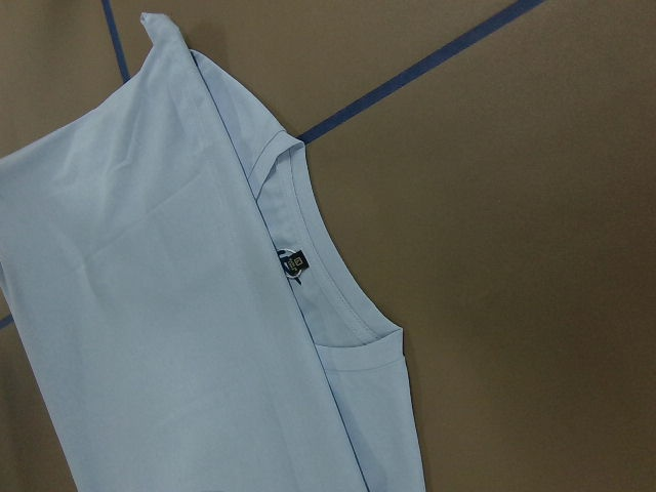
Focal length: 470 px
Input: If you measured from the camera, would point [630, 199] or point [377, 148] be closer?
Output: point [630, 199]
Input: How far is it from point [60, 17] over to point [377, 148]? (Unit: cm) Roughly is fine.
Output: 43 centimetres
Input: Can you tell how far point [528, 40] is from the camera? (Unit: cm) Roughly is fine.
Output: 30 centimetres
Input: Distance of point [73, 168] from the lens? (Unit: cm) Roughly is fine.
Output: 49 centimetres
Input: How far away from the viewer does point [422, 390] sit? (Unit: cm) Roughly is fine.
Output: 31 centimetres
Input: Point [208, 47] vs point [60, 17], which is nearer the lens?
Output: point [208, 47]
